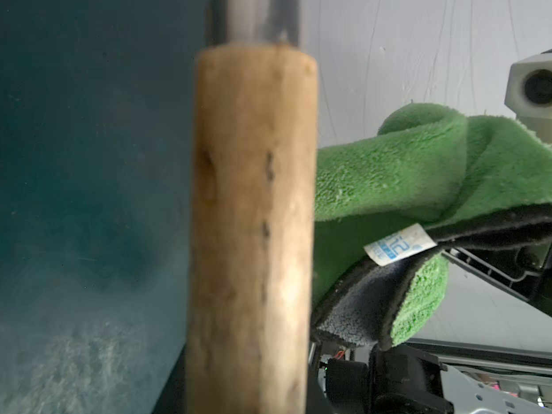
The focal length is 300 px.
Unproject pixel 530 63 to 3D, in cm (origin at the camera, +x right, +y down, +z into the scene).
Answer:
(14.9, -8.0, 18.9)

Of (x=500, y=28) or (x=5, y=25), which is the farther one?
(x=500, y=28)

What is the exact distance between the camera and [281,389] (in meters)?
0.054

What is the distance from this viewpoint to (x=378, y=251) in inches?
5.83

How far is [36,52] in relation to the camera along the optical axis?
14.0cm

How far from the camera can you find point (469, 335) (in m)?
0.694

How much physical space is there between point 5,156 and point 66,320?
0.082 metres

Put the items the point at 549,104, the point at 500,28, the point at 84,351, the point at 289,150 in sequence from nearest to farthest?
the point at 289,150
the point at 84,351
the point at 549,104
the point at 500,28

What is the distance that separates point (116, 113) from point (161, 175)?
0.052 m

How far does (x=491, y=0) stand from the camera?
1.462ft

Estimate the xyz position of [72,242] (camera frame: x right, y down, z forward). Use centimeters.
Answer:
(-11.2, 1.8, 15.2)

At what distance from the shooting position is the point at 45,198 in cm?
14.1

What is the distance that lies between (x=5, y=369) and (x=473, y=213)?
0.702ft

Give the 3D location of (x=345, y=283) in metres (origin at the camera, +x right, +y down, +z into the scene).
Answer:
(0.034, 0.036, 0.161)

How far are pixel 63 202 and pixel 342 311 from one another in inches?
6.31

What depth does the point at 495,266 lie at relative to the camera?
0.201m

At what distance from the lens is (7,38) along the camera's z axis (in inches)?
5.04

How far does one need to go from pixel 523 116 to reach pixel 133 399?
0.291 meters

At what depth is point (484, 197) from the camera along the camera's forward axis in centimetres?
14.3

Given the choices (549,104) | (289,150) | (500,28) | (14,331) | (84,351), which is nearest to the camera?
(289,150)

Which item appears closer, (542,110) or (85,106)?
(85,106)

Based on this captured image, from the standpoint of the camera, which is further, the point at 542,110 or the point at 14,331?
the point at 542,110

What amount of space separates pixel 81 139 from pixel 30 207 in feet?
0.151
